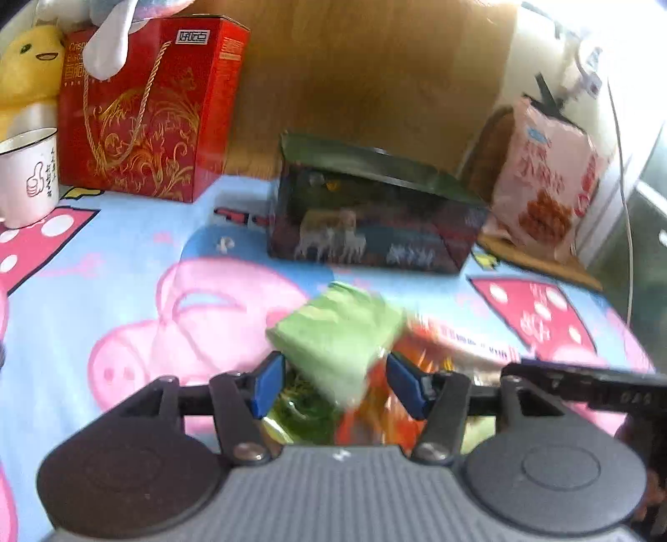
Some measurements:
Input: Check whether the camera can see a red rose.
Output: No
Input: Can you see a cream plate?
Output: No
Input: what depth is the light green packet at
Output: 6.2 inches
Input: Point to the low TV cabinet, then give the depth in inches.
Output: No low TV cabinet in view, so I can't say.
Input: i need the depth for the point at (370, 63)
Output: 12.8 inches
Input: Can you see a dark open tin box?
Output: Yes
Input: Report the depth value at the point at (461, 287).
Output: 11.9 inches
